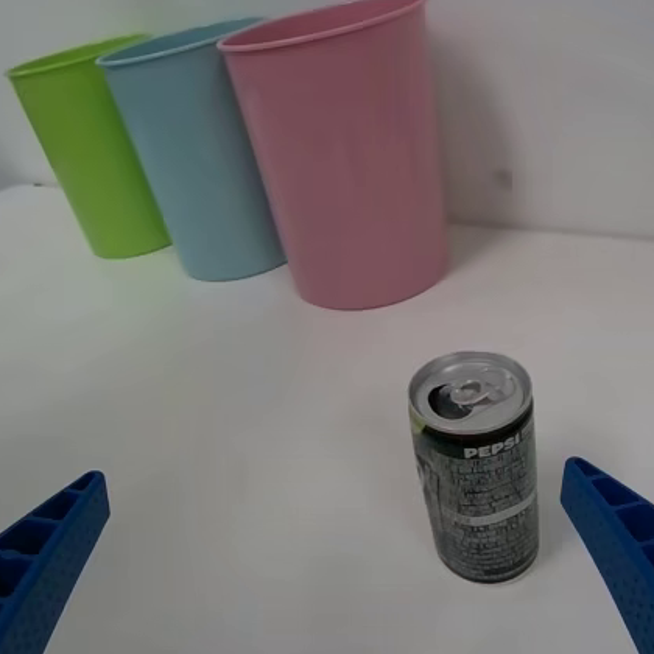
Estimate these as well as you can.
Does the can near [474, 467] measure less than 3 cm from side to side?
No.

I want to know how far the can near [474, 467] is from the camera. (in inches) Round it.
10 in.

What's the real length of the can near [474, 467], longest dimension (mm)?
111 mm.

